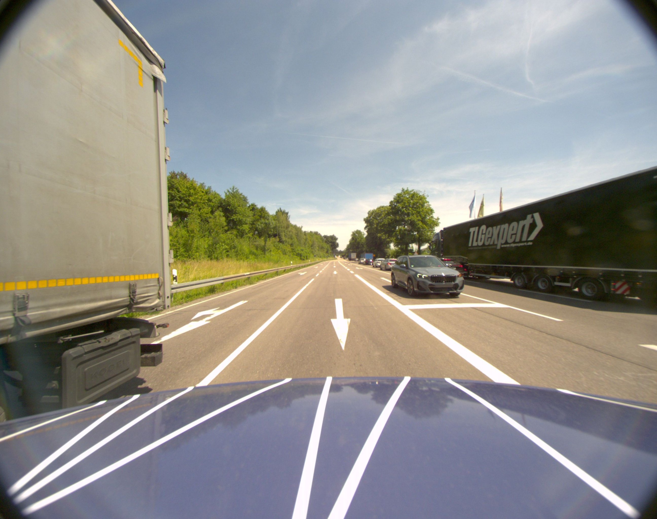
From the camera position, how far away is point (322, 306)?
817 cm

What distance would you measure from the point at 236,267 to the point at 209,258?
14.6 m

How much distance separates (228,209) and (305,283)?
36.0 meters

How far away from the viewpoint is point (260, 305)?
28.3ft

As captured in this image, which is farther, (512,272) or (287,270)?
(287,270)

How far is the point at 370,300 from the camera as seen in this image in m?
8.88

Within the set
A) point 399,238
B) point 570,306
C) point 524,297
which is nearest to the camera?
point 570,306

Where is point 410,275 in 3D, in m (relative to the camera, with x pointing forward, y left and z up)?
(9.00, -3.15, -0.51)

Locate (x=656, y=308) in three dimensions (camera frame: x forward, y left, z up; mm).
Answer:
(6926, -9793, -1402)

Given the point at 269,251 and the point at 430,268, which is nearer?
the point at 430,268

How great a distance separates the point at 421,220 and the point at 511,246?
40921 millimetres

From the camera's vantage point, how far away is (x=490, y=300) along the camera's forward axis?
8.55 meters

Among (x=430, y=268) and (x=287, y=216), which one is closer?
(x=430, y=268)

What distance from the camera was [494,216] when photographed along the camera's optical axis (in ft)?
42.8

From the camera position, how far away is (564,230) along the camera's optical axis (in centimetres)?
890

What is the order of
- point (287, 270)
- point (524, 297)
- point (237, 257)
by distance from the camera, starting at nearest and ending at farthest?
point (524, 297)
point (287, 270)
point (237, 257)

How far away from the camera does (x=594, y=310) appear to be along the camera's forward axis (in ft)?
23.0

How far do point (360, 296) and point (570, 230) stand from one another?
829 cm

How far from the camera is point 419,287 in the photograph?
8.21 metres

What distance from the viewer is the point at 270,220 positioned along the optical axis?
41212mm

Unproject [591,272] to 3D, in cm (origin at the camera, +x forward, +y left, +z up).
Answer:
(797, -903, -35)

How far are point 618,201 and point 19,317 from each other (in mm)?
12586

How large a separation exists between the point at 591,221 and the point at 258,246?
4926 cm
